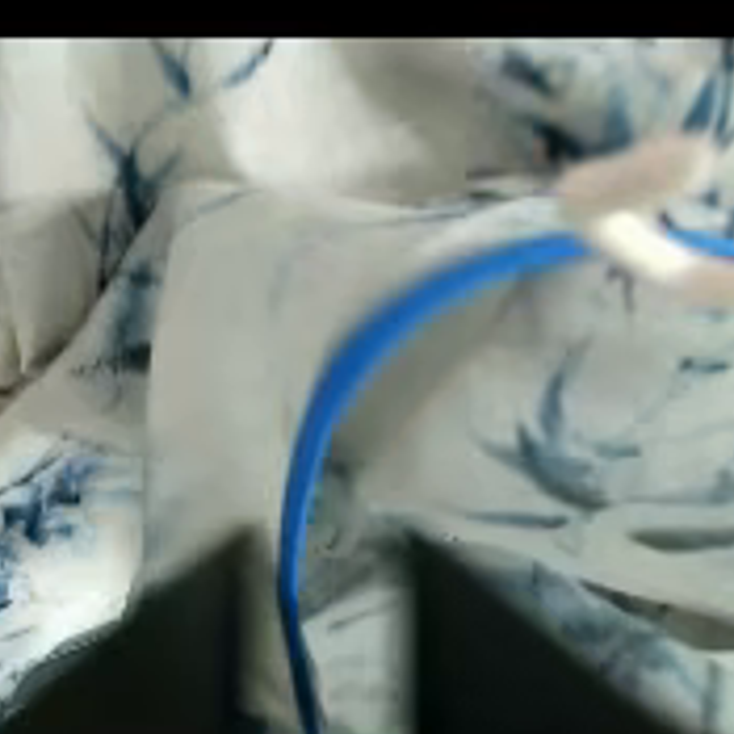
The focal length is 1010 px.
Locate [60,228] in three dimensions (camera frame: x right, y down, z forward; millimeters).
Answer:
(-56, -25, 183)

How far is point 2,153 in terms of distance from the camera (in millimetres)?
166

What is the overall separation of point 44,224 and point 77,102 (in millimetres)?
22

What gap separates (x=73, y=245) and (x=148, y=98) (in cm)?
3.1

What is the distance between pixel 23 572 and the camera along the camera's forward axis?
0.754ft

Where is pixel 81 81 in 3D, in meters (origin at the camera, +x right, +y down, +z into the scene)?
(-0.049, -0.049, 0.172)

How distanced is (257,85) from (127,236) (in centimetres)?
3.8

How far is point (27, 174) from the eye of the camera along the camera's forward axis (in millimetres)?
171

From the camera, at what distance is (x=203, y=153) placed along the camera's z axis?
7.36 inches

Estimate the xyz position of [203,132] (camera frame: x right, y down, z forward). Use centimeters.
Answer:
(-3.0, -4.3, 18.5)

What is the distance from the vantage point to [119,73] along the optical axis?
6.95 inches

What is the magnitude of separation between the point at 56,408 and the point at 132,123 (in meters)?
0.066

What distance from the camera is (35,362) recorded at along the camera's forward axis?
0.204 metres

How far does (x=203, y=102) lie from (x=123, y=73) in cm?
1.5

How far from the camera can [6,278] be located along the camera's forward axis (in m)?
0.183

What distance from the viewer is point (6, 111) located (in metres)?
0.163

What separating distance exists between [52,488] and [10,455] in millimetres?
13

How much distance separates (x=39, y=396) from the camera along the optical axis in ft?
0.688
